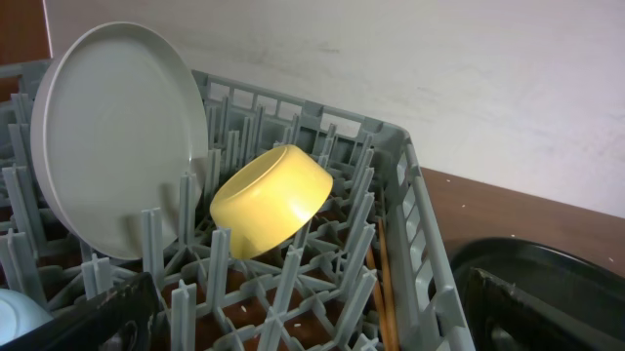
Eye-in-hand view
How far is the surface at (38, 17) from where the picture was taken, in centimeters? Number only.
57.1
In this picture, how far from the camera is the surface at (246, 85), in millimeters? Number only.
501
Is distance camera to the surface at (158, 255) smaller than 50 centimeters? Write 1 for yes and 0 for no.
1
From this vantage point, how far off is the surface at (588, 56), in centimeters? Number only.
51.5
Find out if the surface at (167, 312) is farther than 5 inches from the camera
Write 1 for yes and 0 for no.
1
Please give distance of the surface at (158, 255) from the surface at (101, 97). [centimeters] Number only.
12.9
